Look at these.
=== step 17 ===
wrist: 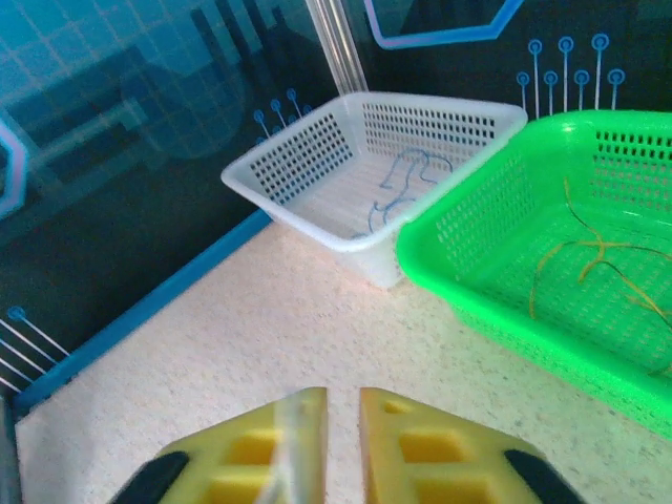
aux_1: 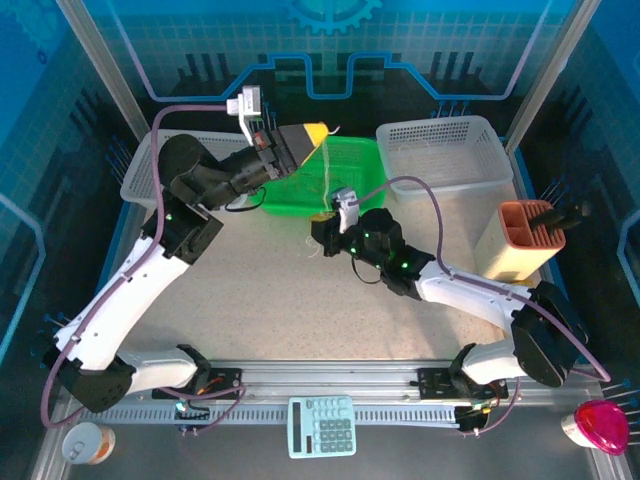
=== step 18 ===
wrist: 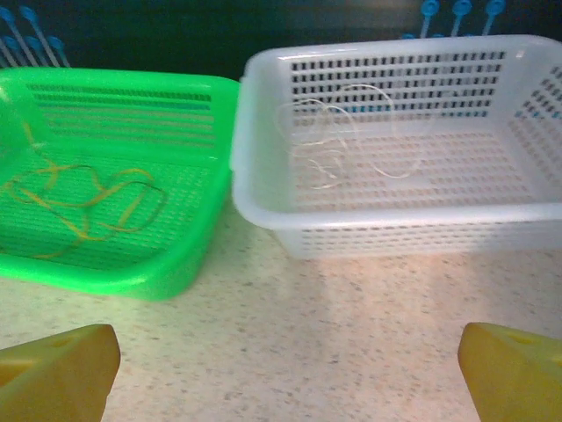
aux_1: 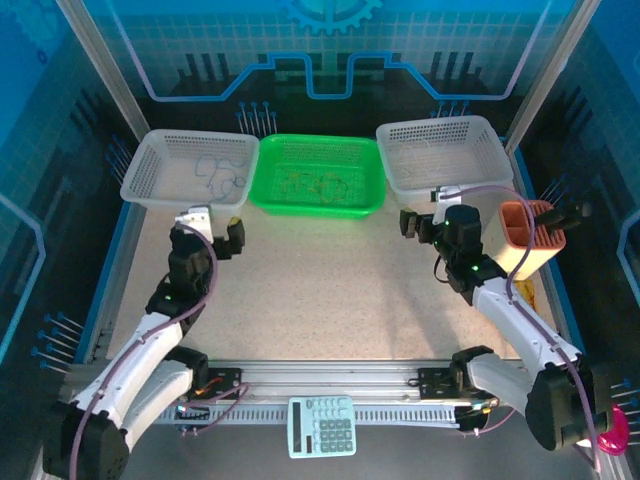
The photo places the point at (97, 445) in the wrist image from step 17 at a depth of 43.2 cm.
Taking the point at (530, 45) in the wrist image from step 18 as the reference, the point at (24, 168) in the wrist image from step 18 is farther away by 5.7 cm.
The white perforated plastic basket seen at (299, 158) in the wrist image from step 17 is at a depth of 65.5 cm.
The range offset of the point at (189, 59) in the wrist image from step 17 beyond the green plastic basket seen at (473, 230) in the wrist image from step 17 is 18.2 cm.
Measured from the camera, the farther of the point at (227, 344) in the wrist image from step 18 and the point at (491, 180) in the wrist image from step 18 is the point at (491, 180) in the wrist image from step 18.
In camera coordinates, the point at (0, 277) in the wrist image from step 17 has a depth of 51.8 cm.
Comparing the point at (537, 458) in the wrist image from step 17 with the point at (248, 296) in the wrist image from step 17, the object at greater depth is the point at (248, 296) in the wrist image from step 17.
